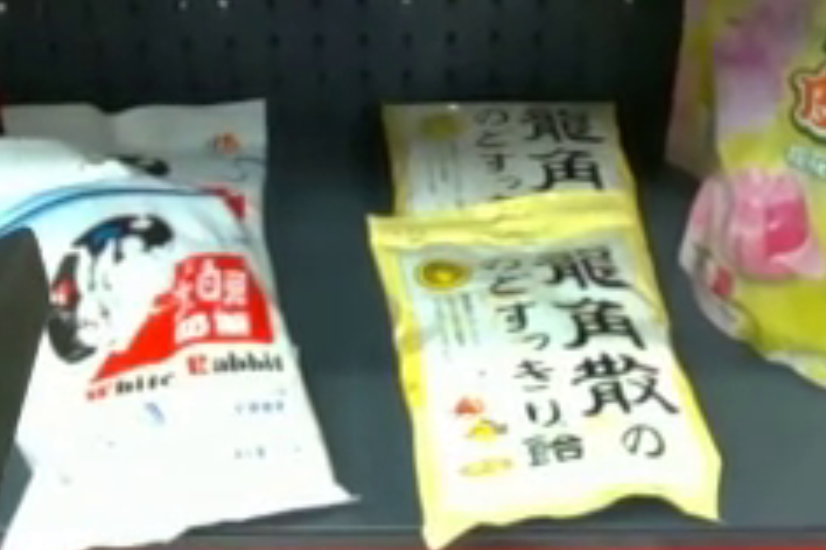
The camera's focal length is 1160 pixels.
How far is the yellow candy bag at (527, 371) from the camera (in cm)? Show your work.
Actual size ≈ 11.5 cm
Opposite edges: (406, 394), (671, 346)
Size in the image = √((671 - 406)² + (394 - 346)²) = 269 px
Distance from the camera = focal length × actual size / size in the image = 1160 × 11.5 / 269 = 49.6 cm
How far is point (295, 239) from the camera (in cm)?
55.8
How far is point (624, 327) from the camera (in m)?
0.496
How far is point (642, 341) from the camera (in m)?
0.492
